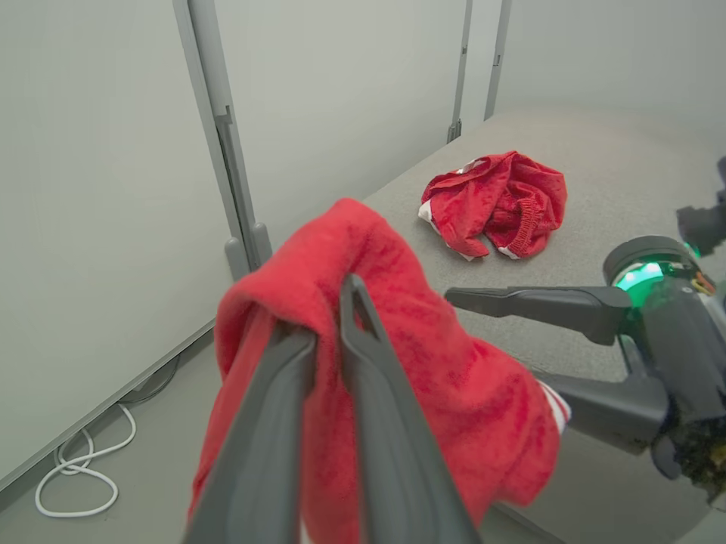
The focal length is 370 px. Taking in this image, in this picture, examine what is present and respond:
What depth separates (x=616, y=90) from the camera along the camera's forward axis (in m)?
1.20

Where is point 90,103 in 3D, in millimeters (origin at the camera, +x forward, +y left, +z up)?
(487, 390, 242)

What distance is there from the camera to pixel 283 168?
846mm

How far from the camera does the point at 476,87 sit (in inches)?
59.03

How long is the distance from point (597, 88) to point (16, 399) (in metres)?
1.69

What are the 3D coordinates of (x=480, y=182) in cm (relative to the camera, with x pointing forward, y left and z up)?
(49.7, -15.5, 11.9)

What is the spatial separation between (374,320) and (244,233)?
0.80 meters

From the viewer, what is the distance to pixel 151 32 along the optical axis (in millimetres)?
521

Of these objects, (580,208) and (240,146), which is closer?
(580,208)

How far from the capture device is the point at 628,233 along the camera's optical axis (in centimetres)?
51.5

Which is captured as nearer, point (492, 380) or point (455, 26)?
point (492, 380)

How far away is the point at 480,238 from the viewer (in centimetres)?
51.5

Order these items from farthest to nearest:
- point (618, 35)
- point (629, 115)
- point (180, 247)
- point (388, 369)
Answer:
point (618, 35)
point (629, 115)
point (180, 247)
point (388, 369)

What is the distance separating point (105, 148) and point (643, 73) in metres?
1.44

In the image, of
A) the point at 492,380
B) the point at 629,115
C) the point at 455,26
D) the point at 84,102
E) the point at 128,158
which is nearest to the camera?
the point at 492,380

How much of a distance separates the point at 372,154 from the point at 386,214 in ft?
1.94

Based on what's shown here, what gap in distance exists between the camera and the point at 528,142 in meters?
0.83

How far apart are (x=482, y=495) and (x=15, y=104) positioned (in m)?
0.63

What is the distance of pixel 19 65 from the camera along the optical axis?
406mm

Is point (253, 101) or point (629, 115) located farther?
point (629, 115)

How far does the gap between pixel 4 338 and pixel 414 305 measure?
664mm

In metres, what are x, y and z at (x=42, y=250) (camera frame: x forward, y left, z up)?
(0.498, 0.467, 0.031)

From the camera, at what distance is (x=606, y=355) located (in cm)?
38.0
